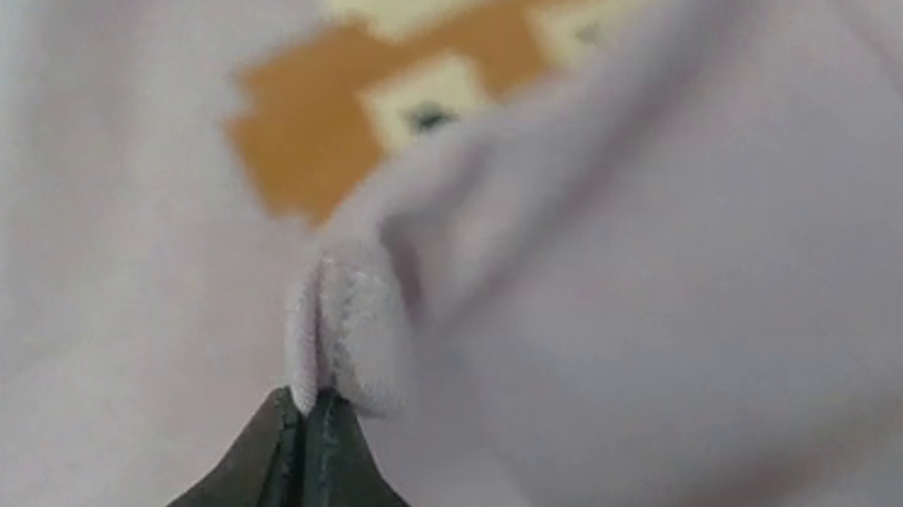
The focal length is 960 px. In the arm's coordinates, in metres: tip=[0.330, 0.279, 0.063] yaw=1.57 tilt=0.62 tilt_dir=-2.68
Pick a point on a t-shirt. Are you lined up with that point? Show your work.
T-shirt: at (639, 66)
Where the gripper would land if lowered straight down: (341, 370)
Error right in the image ≈ 0.044 m
Error up in the image ≈ 0.050 m
Image right, in the arm's axes = (cos(yaw), sin(yaw)) = (cos(1.57), sin(1.57)) = (0.001, 1.000)
Image up, in the arm's axes = (-sin(yaw), cos(yaw)) = (-1.000, 0.001)
Move = error right × image right + error up × image up = 0.044 × (0.001, 1.000) + 0.050 × (-1.000, 0.001) = (-0.050, 0.044) m
New position = tip + move = (0.330, 0.279) + (-0.050, 0.044) = (0.280, 0.323) m
Length of the move = √((-0.050)² + 0.044²) = 0.067 m
Lined up (within 0.02 m)? 0.067 ≥ 0.02, so no
